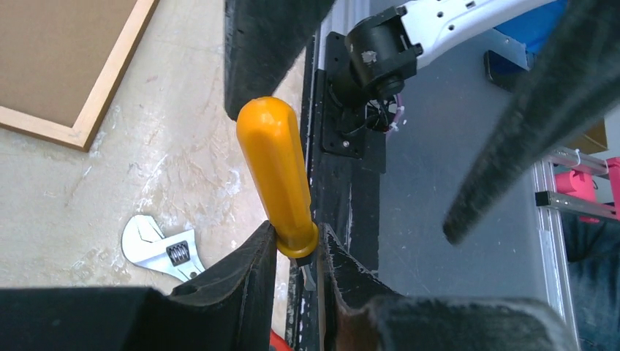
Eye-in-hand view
The point at (285, 246) nearer to the lens than the point at (403, 121)? Answer yes or no. -> Yes
From the camera's point of view, is the point at (356, 303) more than 15 centimetres away? Answer yes or no. -> No
Which sits closer to the camera, the matt cork-brown backing board at pixel (58, 51) or the orange round-ended plastic handle at pixel (276, 172), in this frame? Tell me briefly. -> The orange round-ended plastic handle is closer to the camera.
I need to know which is nearer the camera, the point at (483, 134) or the point at (271, 279). Tell me briefly. -> The nearer one is the point at (271, 279).
Please tell me the depth of the point at (213, 334) as seen from the camera. Roughly is fine. Tell me briefly. -> Estimated at 5 centimetres.
The point at (560, 221) is how far from the camera? Roughly is fine. Tell me briefly. -> Maybe 67 centimetres.
